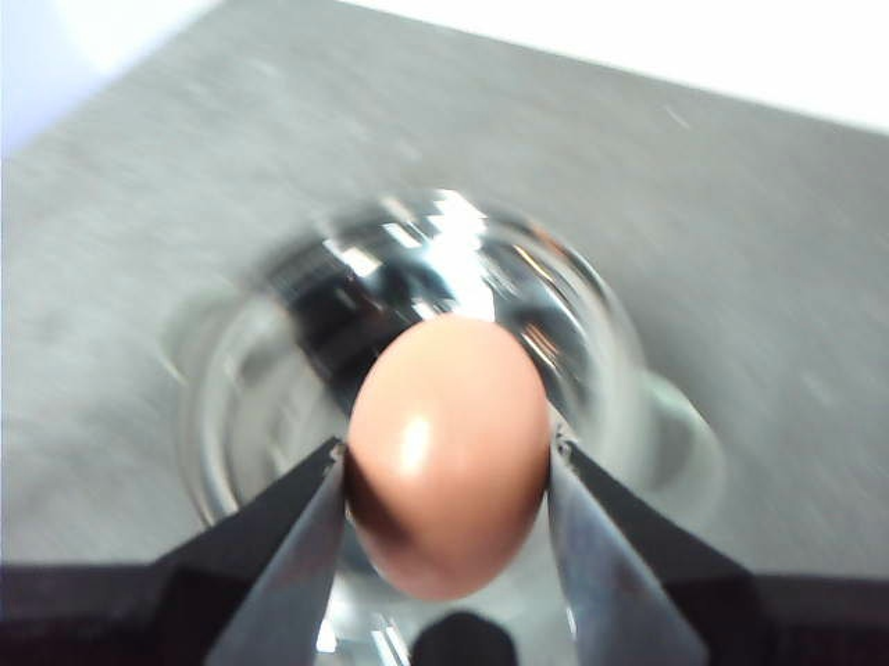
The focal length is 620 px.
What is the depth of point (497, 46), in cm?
68.8
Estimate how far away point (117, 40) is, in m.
0.762
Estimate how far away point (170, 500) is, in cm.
44.2
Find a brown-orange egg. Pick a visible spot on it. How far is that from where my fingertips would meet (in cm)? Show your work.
Where the fingertips would meet: at (455, 451), depth ≈ 13.4 cm
Brown-orange egg: at (449, 429), depth ≈ 11.0 cm
Ahead = object depth - fingertip depth = 11.0 - 13.4 = -2.4 cm
Right of the fingertips ≈ -0.1 cm
Down from the fingertips ≈ -0.8 cm
Straight-line distance = √(ahead² + right² + down²) = √((-2.4)² + (-0.1)² + (-0.8)²) = 2.5 cm
